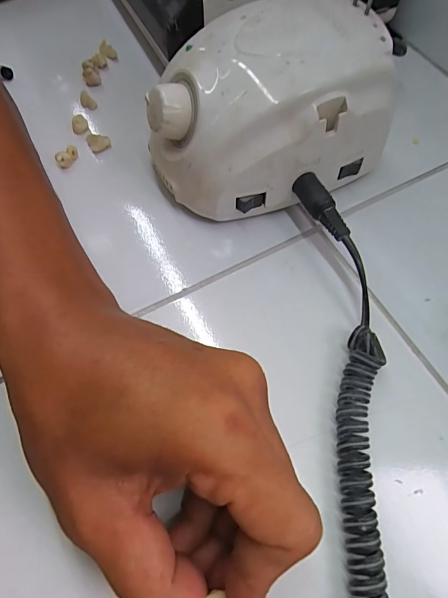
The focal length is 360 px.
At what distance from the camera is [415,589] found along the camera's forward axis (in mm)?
156

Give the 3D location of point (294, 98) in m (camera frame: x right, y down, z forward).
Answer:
(0.037, -0.104, 0.186)

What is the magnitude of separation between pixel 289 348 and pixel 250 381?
8.4 centimetres

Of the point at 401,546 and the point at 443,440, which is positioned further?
the point at 443,440

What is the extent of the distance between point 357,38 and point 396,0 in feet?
0.533

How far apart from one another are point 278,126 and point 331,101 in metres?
0.031

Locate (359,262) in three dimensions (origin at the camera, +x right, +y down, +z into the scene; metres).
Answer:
(0.077, -0.021, 0.203)

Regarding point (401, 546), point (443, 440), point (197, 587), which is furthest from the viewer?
point (443, 440)

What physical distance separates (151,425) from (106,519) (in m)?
0.042

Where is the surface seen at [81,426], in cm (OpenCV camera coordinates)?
(-4.7, 4.2, 12.0)

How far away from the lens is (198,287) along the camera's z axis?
0.222 m

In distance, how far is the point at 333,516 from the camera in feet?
0.553

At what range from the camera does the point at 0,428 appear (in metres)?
0.181

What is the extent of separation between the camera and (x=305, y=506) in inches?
4.62

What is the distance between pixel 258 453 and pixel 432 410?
0.418 ft

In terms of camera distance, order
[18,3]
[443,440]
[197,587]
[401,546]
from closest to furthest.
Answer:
[197,587], [401,546], [443,440], [18,3]

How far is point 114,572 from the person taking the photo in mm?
123

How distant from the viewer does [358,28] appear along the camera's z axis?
0.639ft

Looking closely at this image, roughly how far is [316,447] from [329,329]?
0.066m

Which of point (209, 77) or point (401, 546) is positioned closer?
point (401, 546)

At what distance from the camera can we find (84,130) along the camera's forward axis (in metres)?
0.274

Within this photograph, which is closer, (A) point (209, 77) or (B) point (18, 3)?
(A) point (209, 77)

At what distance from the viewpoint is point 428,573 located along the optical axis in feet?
0.526
